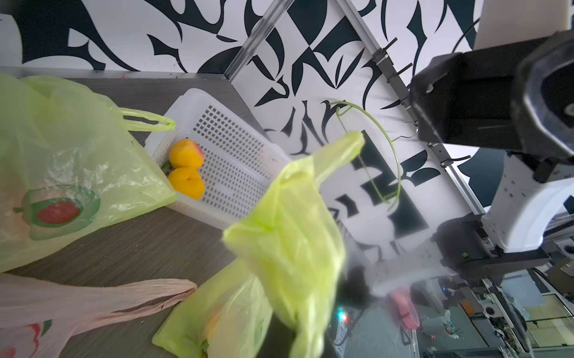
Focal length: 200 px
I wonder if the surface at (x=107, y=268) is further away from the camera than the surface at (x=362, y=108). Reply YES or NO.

NO

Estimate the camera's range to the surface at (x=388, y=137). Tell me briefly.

I'd say 0.687 meters.

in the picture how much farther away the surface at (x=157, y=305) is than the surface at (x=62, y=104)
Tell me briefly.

Close to 0.122 meters.

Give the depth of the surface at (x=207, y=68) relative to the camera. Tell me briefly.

0.686 meters, roughly.

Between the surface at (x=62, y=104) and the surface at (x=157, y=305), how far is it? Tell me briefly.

They're about 0.275 meters apart.

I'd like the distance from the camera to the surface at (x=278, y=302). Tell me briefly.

The depth is 0.075 meters.

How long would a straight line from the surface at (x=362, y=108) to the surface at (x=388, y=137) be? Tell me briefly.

Roughly 0.129 meters in a straight line.

